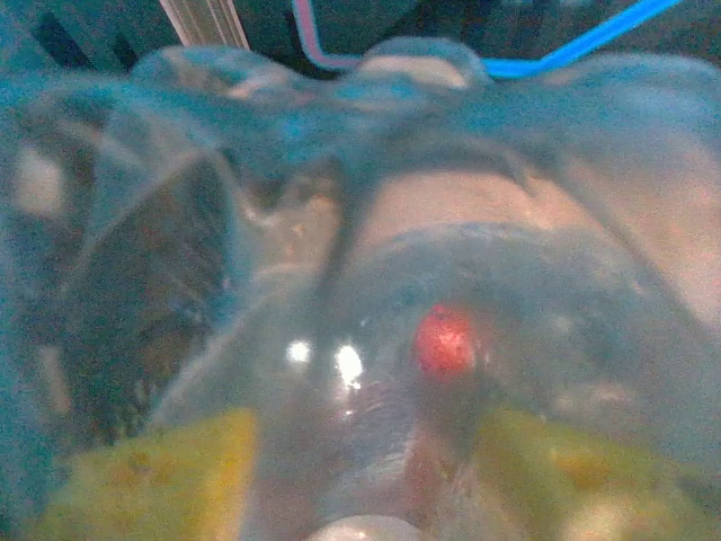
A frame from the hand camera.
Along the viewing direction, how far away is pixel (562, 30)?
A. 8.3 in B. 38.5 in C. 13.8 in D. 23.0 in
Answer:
C.
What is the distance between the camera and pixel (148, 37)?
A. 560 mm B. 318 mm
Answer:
B.
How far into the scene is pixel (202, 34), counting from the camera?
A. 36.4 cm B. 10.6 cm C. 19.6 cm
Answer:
A.
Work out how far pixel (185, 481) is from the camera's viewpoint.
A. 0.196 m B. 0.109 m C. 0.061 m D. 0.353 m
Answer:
C.
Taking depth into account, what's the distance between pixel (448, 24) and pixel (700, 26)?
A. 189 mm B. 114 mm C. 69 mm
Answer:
A.
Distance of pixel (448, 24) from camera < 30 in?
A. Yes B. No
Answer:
A.
